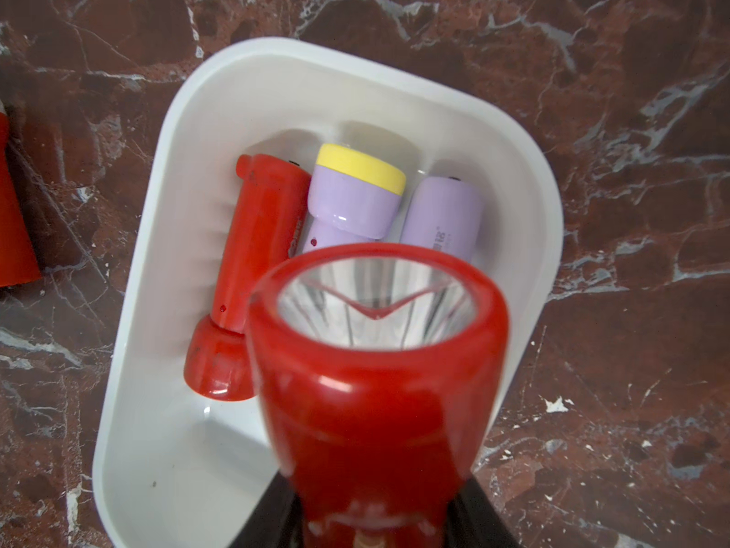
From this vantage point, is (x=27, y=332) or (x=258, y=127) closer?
(x=258, y=127)

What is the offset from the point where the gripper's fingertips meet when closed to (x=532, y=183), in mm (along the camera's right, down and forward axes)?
(58, -82, 15)

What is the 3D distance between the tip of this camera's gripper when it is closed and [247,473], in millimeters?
162

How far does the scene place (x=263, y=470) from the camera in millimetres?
211

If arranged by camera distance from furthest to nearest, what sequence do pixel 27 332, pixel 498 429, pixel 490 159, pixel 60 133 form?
1. pixel 27 332
2. pixel 60 133
3. pixel 498 429
4. pixel 490 159

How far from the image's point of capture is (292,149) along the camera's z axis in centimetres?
18.7

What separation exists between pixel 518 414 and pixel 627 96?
17.1 centimetres

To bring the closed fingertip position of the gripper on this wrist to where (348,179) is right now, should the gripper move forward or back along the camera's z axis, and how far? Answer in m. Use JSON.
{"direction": "forward", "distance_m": 0.043}

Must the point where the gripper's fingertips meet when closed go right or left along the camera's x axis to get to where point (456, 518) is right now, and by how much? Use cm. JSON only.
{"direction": "right", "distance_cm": 1.8}

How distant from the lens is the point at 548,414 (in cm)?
18.0

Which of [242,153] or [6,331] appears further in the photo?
[6,331]

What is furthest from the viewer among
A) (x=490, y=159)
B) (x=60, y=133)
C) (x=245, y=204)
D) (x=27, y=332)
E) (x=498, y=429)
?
(x=27, y=332)

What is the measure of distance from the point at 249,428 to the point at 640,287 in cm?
25.1

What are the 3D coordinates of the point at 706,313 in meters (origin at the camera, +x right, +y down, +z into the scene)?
(0.182, 0.020, 0.161)

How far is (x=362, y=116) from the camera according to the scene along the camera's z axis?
5.72 inches

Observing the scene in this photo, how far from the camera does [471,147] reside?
128 millimetres

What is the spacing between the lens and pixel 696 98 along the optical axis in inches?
5.96

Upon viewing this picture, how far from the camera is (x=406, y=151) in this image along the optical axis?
16.4 cm

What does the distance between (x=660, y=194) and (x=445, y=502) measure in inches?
7.29

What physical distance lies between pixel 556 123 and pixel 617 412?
15.5cm

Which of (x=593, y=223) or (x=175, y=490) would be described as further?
(x=175, y=490)

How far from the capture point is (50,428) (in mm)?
242

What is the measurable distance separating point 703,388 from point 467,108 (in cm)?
19.5

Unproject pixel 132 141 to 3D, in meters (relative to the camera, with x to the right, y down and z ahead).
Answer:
(-0.152, -0.081, 0.205)

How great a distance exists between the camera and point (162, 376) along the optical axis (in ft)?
0.566

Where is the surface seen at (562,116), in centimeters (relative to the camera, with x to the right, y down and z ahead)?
(10.5, -7.8, 16.2)

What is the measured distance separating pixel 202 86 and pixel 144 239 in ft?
0.213
